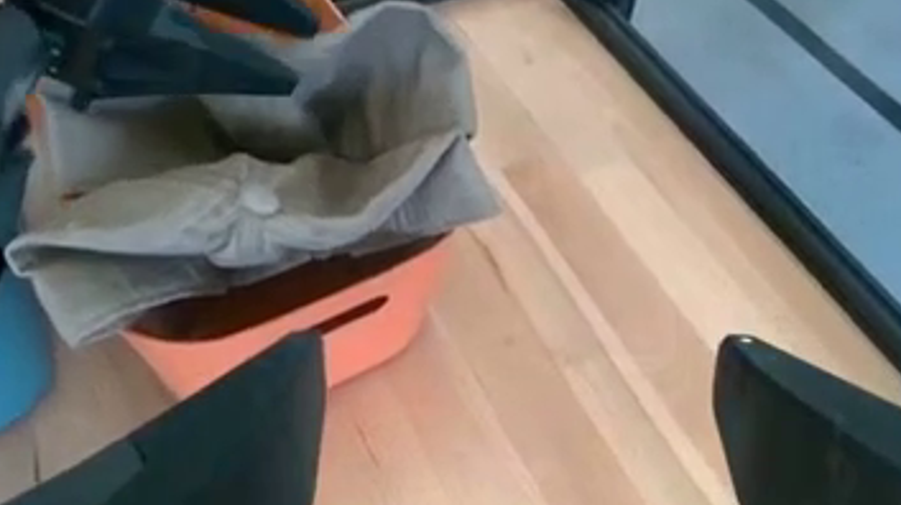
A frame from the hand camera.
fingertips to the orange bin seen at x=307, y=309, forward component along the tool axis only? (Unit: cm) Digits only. 25.1
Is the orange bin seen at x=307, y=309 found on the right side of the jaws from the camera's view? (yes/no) No
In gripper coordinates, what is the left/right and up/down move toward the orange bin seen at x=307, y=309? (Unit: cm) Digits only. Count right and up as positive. [-7.7, -10.7]
